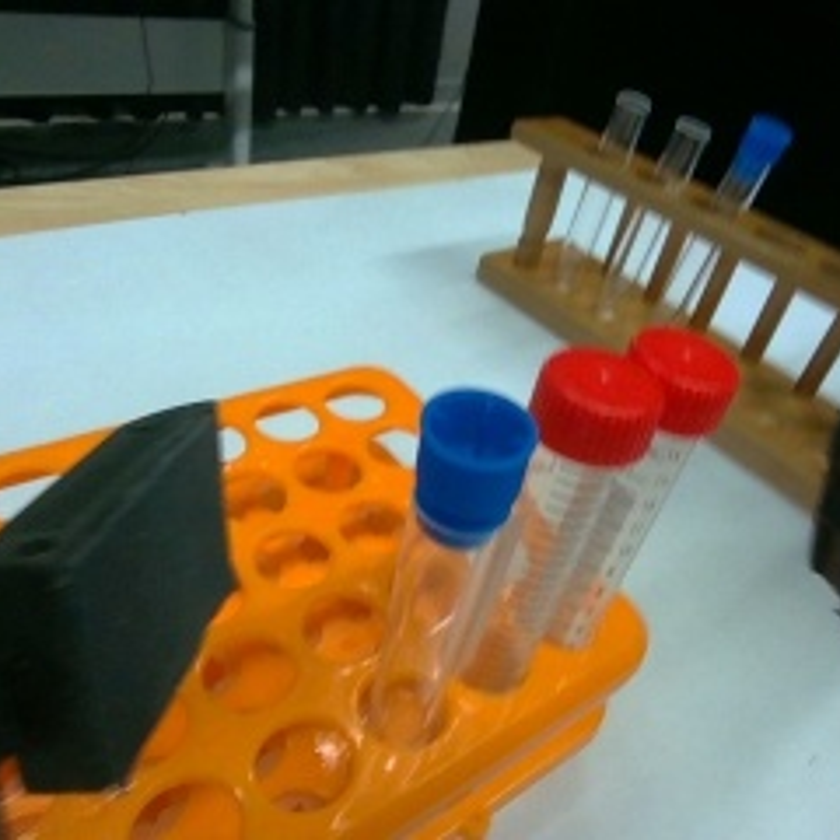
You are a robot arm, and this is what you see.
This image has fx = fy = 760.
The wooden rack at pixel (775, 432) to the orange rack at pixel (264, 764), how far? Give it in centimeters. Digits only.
25.9
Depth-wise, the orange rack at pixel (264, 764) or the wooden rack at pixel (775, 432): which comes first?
orange rack
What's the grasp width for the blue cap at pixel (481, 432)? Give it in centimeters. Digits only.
1.4
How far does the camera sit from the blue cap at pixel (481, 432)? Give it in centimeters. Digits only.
10.8
